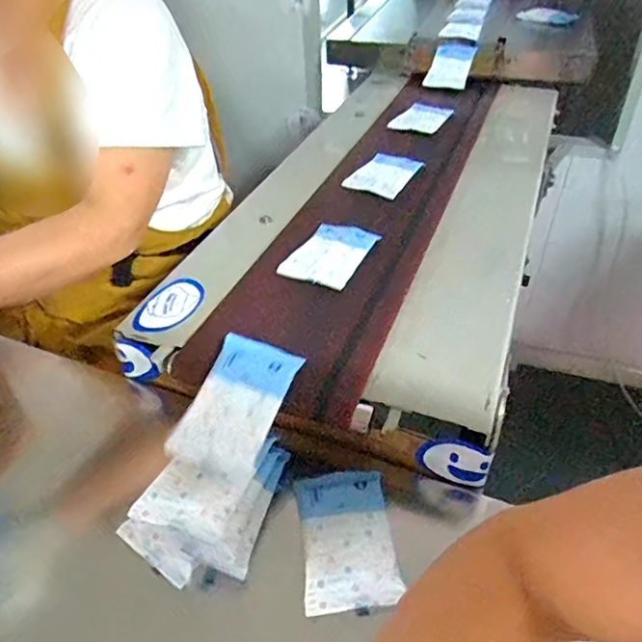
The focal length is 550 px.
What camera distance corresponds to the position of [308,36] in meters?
1.32

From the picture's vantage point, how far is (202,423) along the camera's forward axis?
52.0 centimetres

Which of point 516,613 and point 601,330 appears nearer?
point 516,613

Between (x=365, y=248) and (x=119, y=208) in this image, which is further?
(x=365, y=248)

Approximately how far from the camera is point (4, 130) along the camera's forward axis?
2.318ft

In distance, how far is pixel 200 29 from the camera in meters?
1.46

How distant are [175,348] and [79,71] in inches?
12.72

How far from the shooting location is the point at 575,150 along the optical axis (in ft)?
4.30

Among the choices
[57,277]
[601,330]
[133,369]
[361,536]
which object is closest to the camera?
[361,536]

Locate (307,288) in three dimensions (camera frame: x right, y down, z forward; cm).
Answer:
(-1.6, -3.9, 66.3)

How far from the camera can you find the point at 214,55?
1472mm

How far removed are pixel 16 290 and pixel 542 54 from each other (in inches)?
46.19

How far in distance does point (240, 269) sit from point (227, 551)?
344 mm

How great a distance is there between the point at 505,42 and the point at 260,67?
60.6cm

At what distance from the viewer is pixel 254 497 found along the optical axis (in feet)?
1.66

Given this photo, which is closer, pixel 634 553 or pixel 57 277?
pixel 634 553

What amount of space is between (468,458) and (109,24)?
59.3 cm

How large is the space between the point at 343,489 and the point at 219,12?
1304mm

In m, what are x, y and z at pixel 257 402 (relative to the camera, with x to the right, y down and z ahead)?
(-0.060, 0.077, 0.520)

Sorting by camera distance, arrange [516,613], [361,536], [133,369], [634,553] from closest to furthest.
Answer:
[634,553], [516,613], [361,536], [133,369]

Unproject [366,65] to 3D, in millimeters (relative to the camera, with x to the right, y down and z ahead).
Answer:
(101, -567, 1212)

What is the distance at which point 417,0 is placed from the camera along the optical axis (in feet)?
5.72

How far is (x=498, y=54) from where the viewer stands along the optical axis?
4.098 ft
